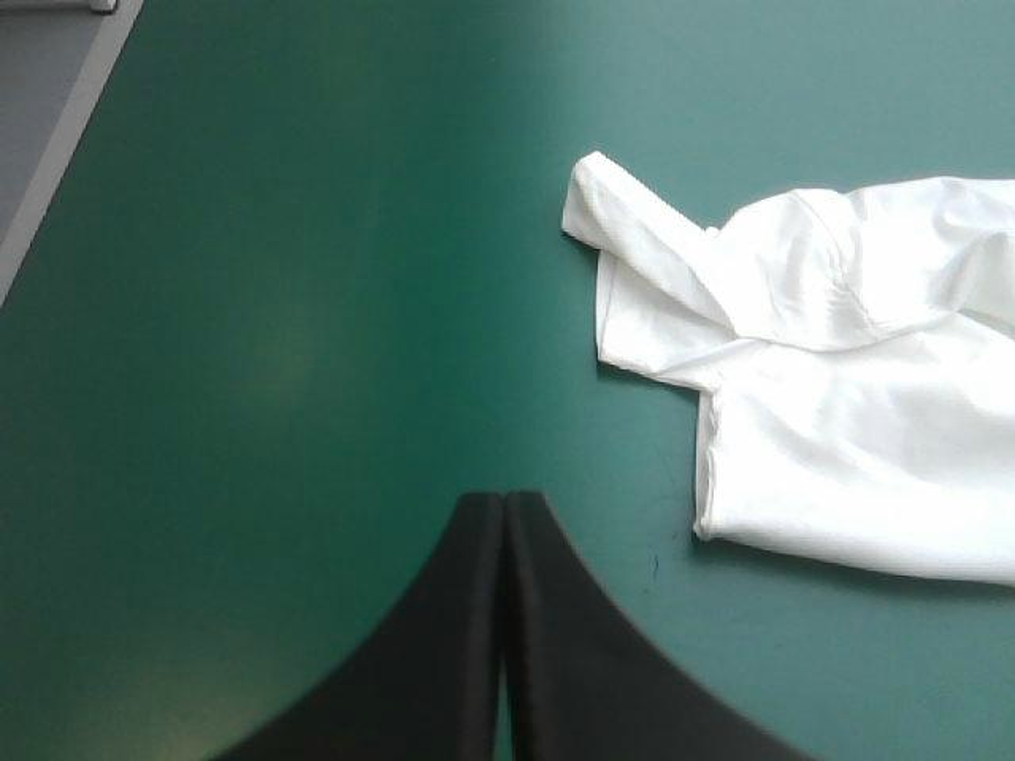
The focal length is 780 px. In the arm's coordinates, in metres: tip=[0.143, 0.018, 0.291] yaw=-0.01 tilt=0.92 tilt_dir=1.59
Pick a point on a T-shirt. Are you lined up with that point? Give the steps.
T-shirt: pixel (823, 397)
Going straight down, the gripper lands at: (535, 720)
Offset right in the picture ≈ 0.142 m
Offset up in the picture ≈ 0.133 m
Picture right, in the arm's axes = (cos(yaw), sin(yaw)) = (cos(-0.01), sin(-0.01)) = (1.000, -0.010)
Picture up, in the arm's axes = (-sin(yaw), cos(yaw)) = (0.010, 1.000)
Move = offset right × picture right + offset up × picture up = 0.142 × (1.000, -0.010) + 0.133 × (0.010, 1.000) = (0.143, 0.132) m
Goal = tip + move = (0.143, 0.018) + (0.143, 0.132) = (0.286, 0.150) m
Distance to move = √(0.143² + 0.132²) = 0.195 m
Lined up (within 0.02 m)? 0.195 ≥ 0.02, so no
